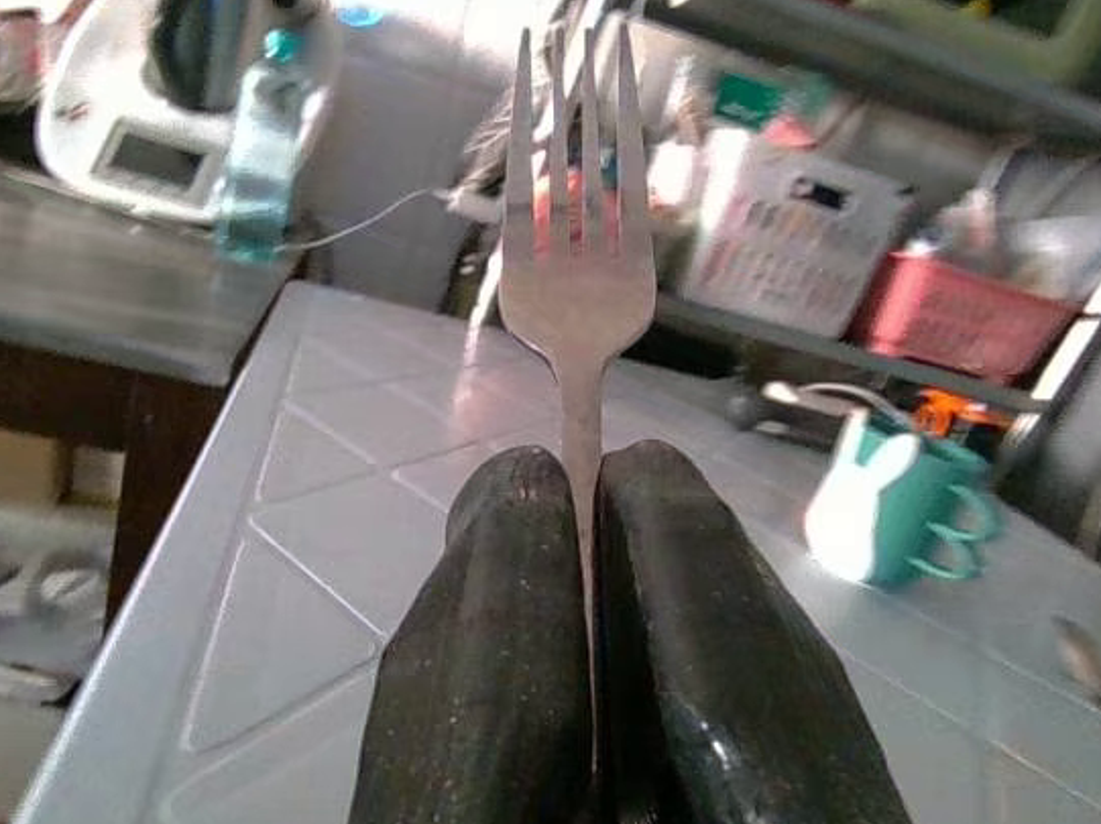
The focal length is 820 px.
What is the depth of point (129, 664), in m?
0.256
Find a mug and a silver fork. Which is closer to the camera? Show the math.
Mug: pixel (896, 493), depth: about 48.1 cm
Silver fork: pixel (581, 308), depth: about 12.0 cm
Comparison: 12.0 < 48.1
Closer: silver fork
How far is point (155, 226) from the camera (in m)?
0.898
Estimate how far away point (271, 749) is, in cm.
23.8
